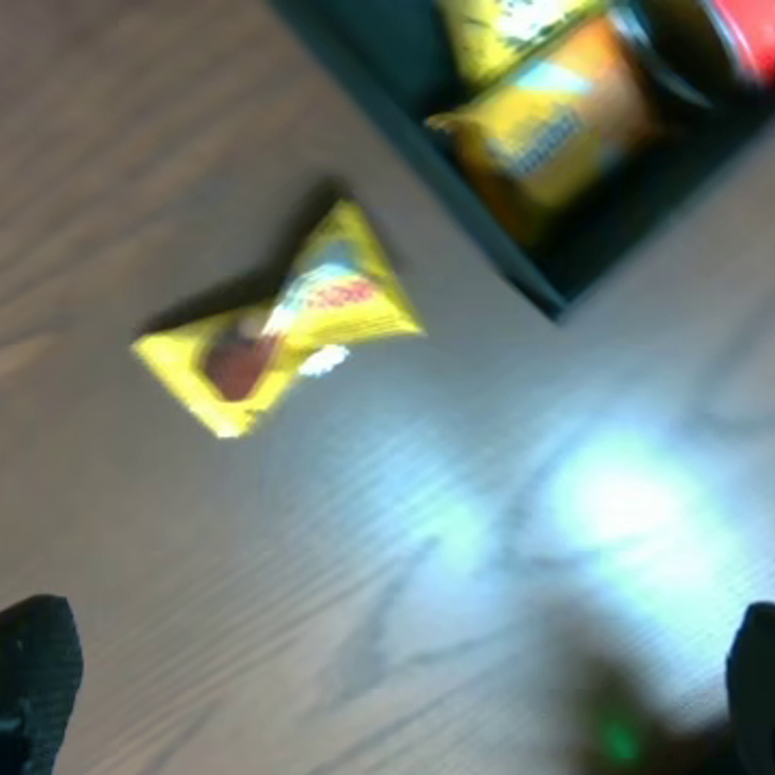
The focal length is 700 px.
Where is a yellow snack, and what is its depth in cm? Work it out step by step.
Location: (550, 130)
Opposite edges: (519, 70), (591, 183)
Size in pixels = √((591 - 519)² + (183 - 70)²) = 134 px
Actual size ≈ 4.8 cm
Depth = focal length × actual size / size in pixels = 700 × 4.8 / 134 = 25.1 cm
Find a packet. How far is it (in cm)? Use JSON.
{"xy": [229, 362], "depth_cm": 27.2}
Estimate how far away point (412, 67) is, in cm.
26.9
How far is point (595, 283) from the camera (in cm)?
21.8
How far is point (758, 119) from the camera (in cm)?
22.3
